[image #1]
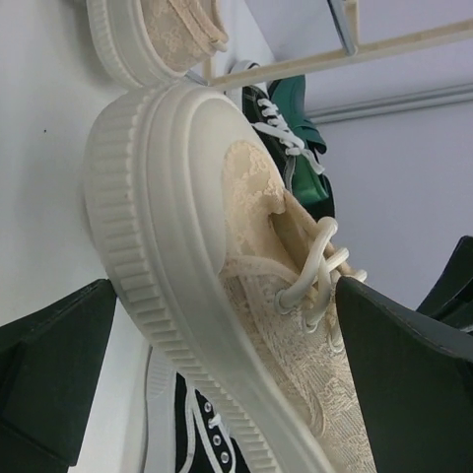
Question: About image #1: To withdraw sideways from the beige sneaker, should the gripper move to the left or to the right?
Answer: right

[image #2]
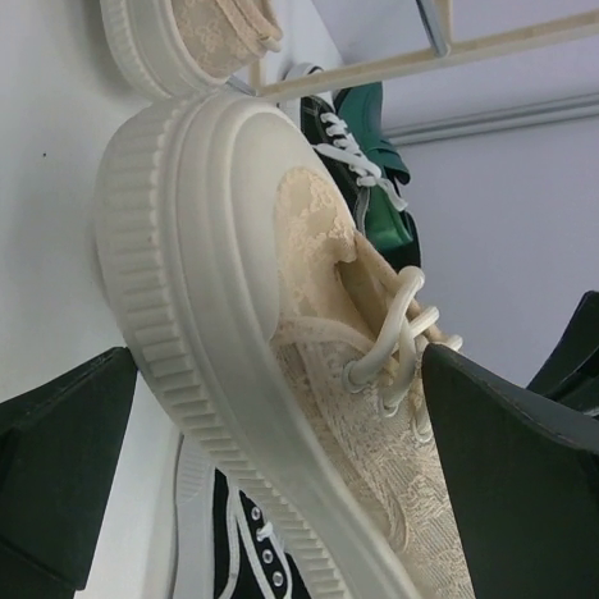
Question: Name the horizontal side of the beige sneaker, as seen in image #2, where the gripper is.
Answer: right

